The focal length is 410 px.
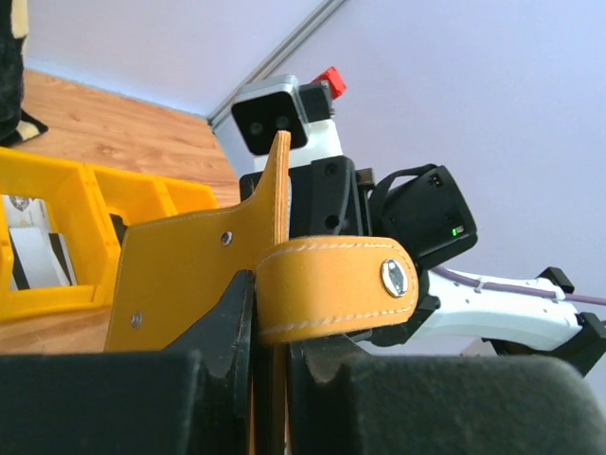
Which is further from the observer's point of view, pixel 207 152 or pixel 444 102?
pixel 207 152

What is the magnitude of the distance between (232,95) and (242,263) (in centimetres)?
99.3

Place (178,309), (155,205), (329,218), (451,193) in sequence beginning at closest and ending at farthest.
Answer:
(178,309)
(329,218)
(451,193)
(155,205)

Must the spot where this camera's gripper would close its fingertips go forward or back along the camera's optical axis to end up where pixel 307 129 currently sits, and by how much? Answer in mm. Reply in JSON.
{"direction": "forward", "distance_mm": 103}

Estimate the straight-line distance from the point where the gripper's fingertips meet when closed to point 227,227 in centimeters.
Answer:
2.6

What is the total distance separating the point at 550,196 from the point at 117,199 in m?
0.758

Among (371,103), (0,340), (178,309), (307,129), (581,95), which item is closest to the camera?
(178,309)

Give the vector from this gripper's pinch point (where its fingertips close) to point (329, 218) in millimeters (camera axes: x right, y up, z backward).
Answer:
(25, 25, -65)

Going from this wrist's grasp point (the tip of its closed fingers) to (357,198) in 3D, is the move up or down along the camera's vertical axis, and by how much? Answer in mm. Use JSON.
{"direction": "up", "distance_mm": 36}

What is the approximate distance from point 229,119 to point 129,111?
344 mm

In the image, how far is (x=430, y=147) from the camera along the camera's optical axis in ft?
2.861

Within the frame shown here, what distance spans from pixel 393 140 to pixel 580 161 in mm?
341

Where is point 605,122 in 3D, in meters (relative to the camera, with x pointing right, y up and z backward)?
(0.525, 0.182, -0.744)

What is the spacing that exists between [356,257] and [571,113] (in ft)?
2.764

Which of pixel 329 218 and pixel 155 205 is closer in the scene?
pixel 329 218

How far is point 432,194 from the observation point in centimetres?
29.2

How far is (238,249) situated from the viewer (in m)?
0.143

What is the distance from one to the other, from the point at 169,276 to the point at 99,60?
2.355ft

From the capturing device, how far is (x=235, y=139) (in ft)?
3.526

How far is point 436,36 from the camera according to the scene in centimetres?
85.7

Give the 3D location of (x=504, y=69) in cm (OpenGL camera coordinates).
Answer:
(38.4, 30.2, -80.7)

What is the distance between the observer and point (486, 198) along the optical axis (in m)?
0.831

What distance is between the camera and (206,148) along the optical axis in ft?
3.113

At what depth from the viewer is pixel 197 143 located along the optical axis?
0.928 m

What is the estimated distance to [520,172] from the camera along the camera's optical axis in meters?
0.803

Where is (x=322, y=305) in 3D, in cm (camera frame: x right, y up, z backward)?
(0.4, -1.7, -9.0)
